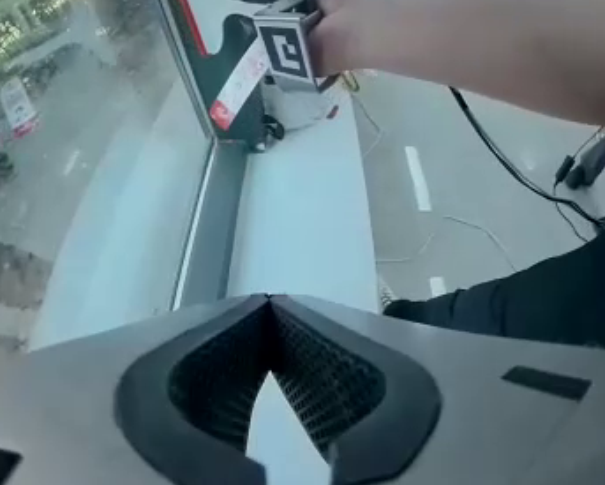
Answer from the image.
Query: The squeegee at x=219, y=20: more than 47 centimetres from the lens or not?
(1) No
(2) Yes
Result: (1) No
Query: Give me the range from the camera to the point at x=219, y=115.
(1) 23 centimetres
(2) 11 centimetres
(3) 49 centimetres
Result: (1) 23 centimetres
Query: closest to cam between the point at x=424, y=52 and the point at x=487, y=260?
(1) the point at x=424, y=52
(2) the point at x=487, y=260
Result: (1) the point at x=424, y=52
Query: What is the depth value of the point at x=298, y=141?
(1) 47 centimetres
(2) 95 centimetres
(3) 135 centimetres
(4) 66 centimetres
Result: (4) 66 centimetres
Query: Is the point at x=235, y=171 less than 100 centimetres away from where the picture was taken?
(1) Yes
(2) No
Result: (1) Yes
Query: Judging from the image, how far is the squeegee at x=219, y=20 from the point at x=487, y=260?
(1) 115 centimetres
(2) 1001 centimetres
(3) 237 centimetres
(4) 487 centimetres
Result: (1) 115 centimetres
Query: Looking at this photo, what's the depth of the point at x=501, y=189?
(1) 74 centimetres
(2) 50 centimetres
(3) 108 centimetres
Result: (3) 108 centimetres
